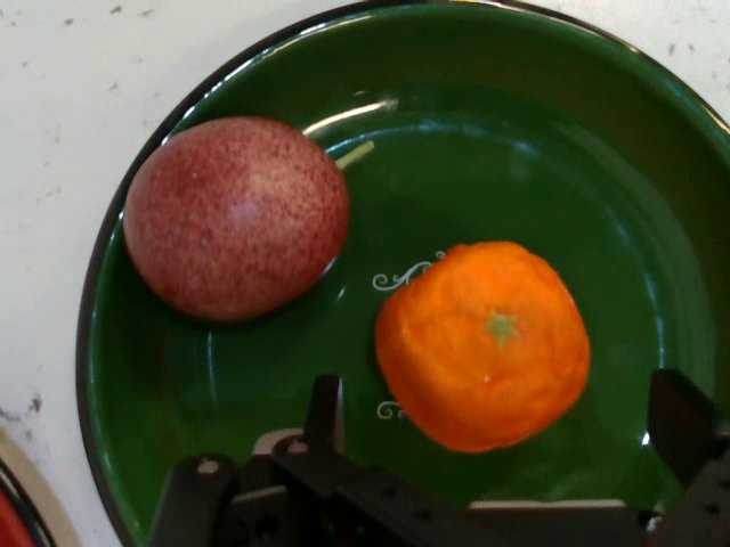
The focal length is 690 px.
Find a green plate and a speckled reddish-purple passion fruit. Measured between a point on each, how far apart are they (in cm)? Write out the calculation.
Green plate: pixel (516, 124), depth ≈ 25.6 cm
Speckled reddish-purple passion fruit: pixel (236, 210), depth ≈ 18.9 cm
Offset in the image plane ≈ 9.8 cm
Depth offset = 25.6 − 18.9 = 6.7 cm
Straight-line distance = √(offset in the image plane² + depth offset²) = √(9.8² + 6.7²) = 11.9 cm
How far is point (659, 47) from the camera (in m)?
0.266
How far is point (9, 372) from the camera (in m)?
0.240
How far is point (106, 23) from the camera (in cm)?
26.5
